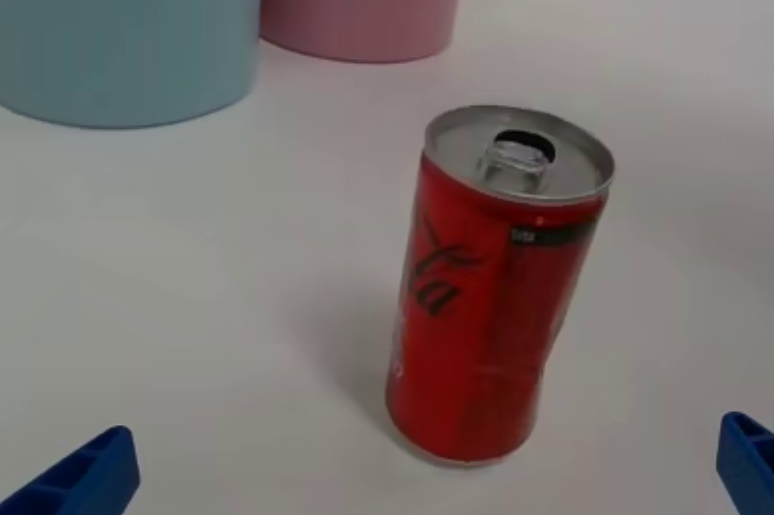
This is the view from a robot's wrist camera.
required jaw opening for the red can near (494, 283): 1.9 inches
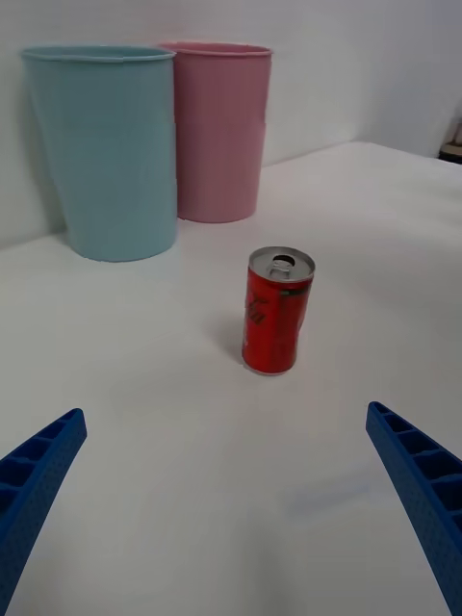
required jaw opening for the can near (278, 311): 1.9 inches
